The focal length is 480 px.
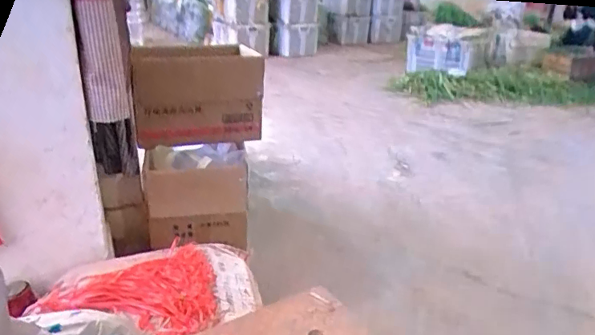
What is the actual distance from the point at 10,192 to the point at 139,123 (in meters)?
0.480

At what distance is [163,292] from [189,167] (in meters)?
0.511

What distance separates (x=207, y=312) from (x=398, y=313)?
61.0cm

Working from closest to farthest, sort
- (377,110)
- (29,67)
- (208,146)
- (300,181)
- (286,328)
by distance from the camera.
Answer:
1. (286,328)
2. (29,67)
3. (208,146)
4. (300,181)
5. (377,110)

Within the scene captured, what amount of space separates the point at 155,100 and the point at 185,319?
0.734 meters

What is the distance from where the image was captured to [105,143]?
4.397 ft

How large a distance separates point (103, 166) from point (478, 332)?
3.735 ft

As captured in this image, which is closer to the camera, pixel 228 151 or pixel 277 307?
pixel 277 307

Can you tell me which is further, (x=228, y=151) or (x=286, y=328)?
(x=228, y=151)

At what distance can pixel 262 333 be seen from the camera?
808 millimetres

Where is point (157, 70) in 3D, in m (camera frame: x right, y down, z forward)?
(-0.425, -0.296, 1.445)

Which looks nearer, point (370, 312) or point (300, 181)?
point (370, 312)

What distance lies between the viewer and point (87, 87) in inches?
40.24

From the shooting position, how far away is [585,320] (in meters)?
1.339

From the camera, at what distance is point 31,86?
990 mm

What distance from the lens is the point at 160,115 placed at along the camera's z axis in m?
1.429

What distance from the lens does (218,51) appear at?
1.479m

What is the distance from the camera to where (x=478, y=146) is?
8.742 feet

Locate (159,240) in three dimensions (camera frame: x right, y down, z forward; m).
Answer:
(-0.428, 0.225, 1.471)

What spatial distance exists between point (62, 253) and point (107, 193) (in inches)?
16.06

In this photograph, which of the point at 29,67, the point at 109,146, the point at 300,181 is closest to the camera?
the point at 29,67

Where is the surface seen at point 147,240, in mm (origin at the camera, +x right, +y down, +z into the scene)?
(-473, 228, 1496)

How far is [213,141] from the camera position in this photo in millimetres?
1537
